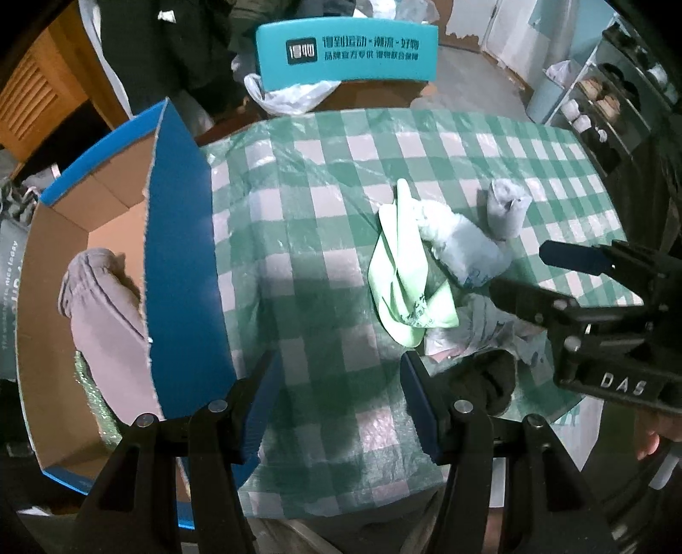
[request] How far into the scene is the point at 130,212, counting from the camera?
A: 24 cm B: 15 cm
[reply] A
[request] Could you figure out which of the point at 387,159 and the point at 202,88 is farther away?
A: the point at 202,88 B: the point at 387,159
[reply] A
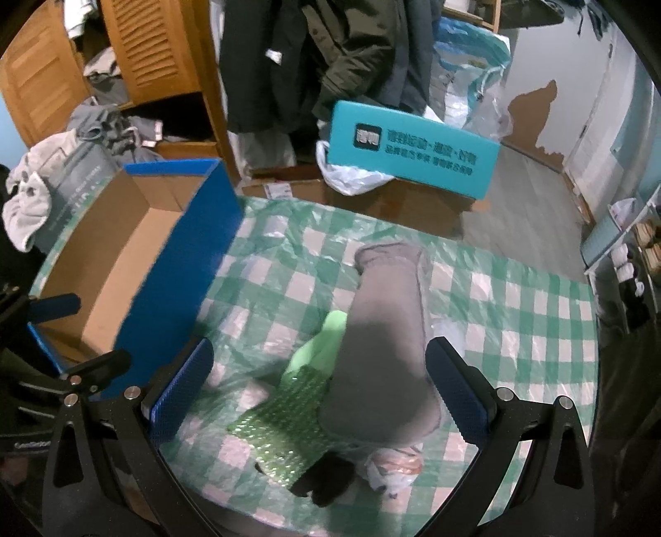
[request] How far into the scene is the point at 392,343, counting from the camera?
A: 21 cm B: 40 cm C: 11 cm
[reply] A
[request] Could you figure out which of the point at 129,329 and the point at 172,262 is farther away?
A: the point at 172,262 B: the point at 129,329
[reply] A
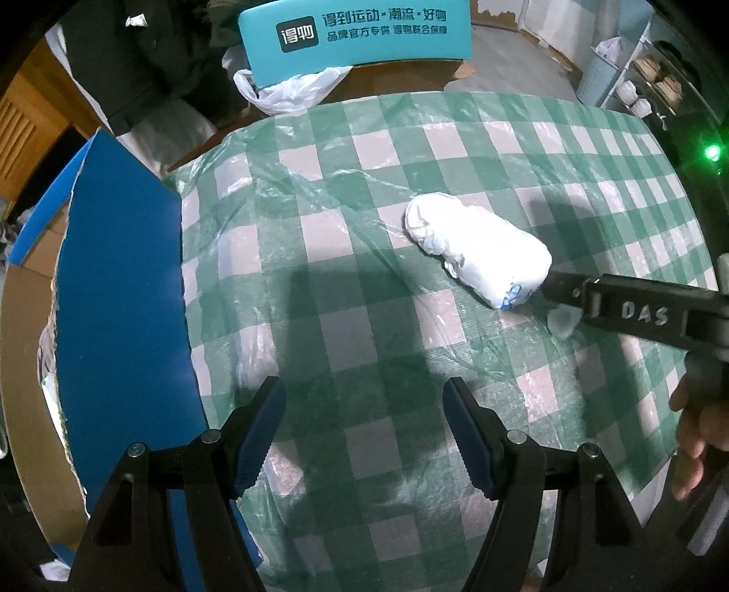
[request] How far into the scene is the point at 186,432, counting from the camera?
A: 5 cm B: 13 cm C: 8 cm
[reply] B
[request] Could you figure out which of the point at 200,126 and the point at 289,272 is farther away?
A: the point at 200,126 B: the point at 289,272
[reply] A
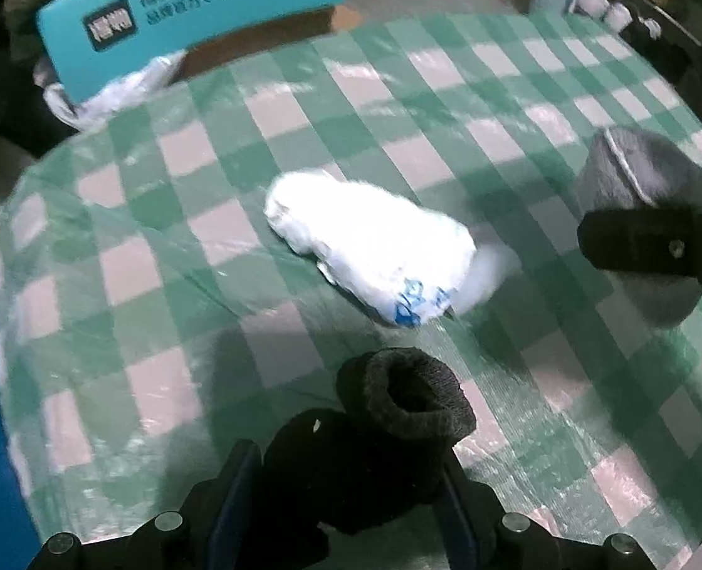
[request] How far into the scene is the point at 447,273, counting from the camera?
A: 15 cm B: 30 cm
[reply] A
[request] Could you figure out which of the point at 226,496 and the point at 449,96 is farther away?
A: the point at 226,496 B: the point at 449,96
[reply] B
